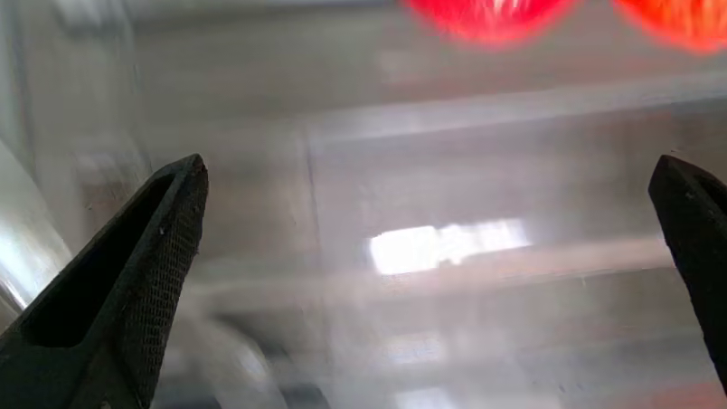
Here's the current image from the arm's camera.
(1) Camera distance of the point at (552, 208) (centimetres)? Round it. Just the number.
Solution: 27
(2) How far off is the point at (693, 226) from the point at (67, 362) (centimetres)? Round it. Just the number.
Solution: 10
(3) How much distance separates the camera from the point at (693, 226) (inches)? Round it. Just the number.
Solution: 4
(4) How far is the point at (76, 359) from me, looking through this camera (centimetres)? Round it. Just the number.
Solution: 7
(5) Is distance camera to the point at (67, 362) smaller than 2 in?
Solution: no
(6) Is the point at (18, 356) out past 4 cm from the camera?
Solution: yes
